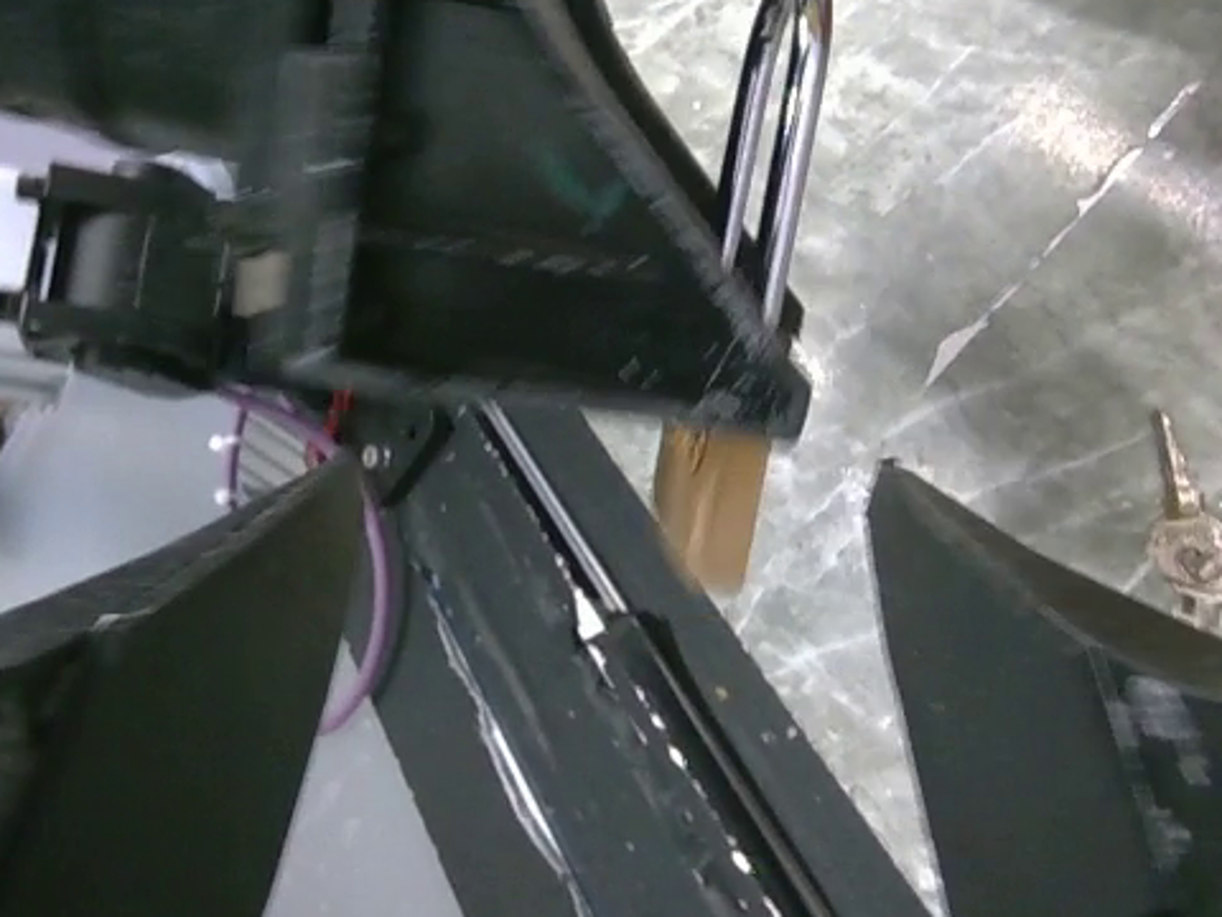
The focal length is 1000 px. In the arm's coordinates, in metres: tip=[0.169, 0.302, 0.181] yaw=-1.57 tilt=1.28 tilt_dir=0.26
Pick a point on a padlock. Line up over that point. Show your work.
Padlock: at (711, 469)
Spot straight below the gripper: (1035, 576)
Gap right in the picture ~ -0.011 m
Gap up in the picture ~ 0.011 m
Picture right, in the arm's axes = (cos(yaw), sin(yaw)) = (cos(-1.57), sin(-1.57)) = (0.001, -1.000)
Picture up, in the arm's axes = (-sin(yaw), cos(yaw)) = (1.000, 0.001)
Move = gap right * picture right + gap up * picture up = -0.011 * (0.001, -1.000) + 0.011 * (1.000, 0.001) = (0.011, 0.011) m
Goal = tip + move = (0.169, 0.302) + (0.011, 0.011) = (0.180, 0.313) m
Length of the move = sqrt(0.011**2 + 0.011**2) = 0.016 m
Lined up before moving (within 0.02 m)? 0.016 < 0.02, so yes
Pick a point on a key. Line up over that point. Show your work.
Key: at (1197, 554)
Spot straight below the gripper: (1035, 576)
Gap right in the picture ~ 0.041 m
Gap up in the picture ~ 0.003 m
Picture right, in the arm's axes = (cos(yaw), sin(yaw)) = (cos(-1.57), sin(-1.57)) = (0.001, -1.000)
Picture up, in the arm's axes = (-sin(yaw), cos(yaw)) = (1.000, 0.001)
Move = gap right * picture right + gap up * picture up = 0.041 * (0.001, -1.000) + 0.003 * (1.000, 0.001) = (0.003, -0.041) m
Goal = tip + move = (0.169, 0.302) + (0.003, -0.041) = (0.172, 0.261) m
Length of the move = sqrt(0.003**2 + (-0.041)**2) = 0.041 m
Lined up before moving (within 0.02 m)? 0.041 >= 0.02, so no
